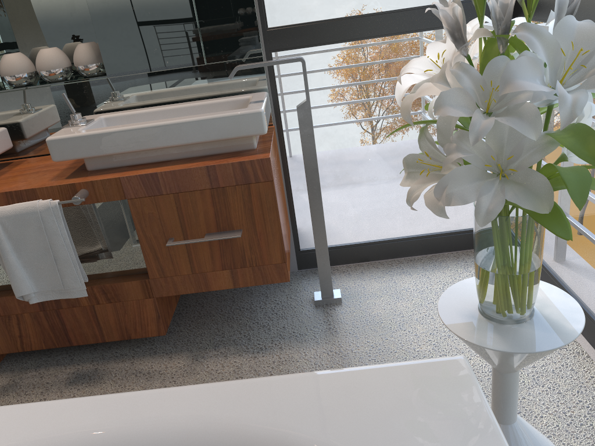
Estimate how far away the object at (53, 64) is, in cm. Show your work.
Edges: (35, 64), (71, 64)
Real span ≈ 14.9 cm
Span in the image = 71 − 35 = 36 px
Focal length ≈ 520 px
Distance = focal length × real span / span in the image = 520 × 14.9 / 36 = 215.2 cm
